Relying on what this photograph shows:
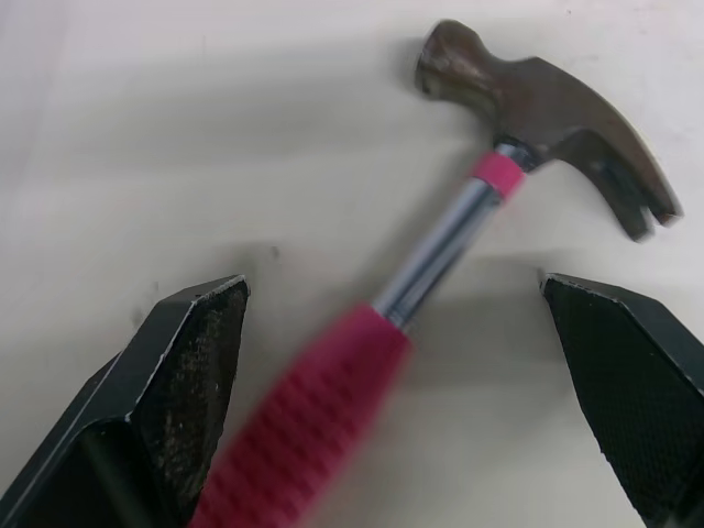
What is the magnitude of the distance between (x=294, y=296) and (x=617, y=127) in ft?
0.29

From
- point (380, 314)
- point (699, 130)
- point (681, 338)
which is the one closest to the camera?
point (681, 338)

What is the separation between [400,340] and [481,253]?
0.105 feet

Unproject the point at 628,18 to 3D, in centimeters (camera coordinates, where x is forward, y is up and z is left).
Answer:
(12.8, 7.4, -8.5)

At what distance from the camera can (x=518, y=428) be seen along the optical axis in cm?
9.1

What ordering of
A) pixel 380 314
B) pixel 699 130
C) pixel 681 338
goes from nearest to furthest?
pixel 681 338 < pixel 380 314 < pixel 699 130

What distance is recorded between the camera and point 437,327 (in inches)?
3.99

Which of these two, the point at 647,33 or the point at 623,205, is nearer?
the point at 623,205

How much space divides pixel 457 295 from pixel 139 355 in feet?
0.23

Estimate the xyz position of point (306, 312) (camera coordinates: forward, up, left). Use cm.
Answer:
(10.5, -1.2, 1.1)

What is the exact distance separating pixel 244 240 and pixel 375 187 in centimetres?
3.7

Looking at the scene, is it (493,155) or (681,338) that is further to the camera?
(493,155)

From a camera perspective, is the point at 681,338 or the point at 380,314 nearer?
the point at 681,338

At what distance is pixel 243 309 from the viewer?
10.1cm

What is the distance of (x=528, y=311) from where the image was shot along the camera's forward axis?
0.10m

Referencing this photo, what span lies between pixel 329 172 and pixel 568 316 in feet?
0.23

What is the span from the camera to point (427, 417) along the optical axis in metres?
0.09

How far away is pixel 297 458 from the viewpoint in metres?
0.08

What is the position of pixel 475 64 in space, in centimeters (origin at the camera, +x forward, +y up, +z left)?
(11.0, 5.1, -3.2)

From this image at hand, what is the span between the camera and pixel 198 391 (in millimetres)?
70

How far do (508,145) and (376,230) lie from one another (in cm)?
3.9

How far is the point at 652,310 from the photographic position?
2.81 inches

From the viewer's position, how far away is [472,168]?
114 mm
